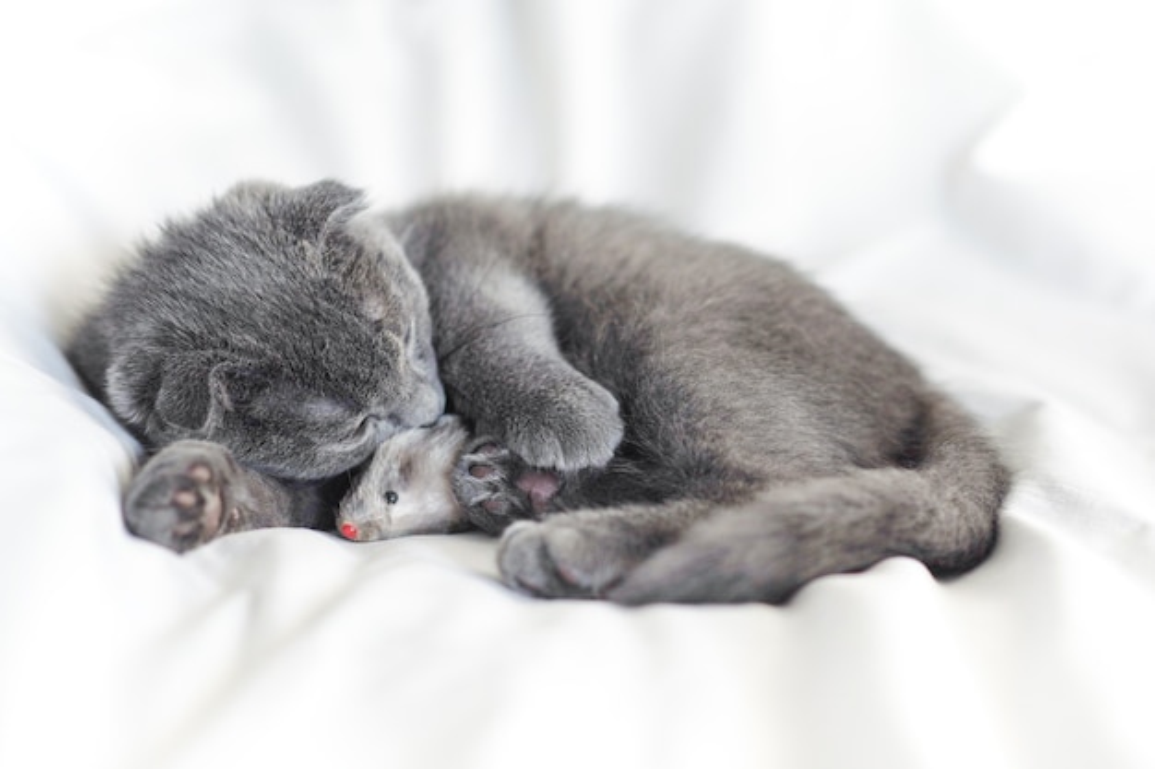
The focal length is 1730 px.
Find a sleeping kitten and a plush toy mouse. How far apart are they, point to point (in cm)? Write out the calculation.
Sleeping kitten: pixel (543, 382), depth ≈ 41.9 cm
Plush toy mouse: pixel (406, 485), depth ≈ 41.9 cm
Gap in the image plane ≈ 4.2 cm
Depth gap = 41.9 − 41.9 = 0.0 cm
Straight-line distance = √(gap in the image plane² + depth gap²) = √(4.2² + 0.0²) = 4.2 cm
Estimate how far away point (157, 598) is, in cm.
33.6
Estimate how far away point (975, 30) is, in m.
0.561
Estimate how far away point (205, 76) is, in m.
0.525
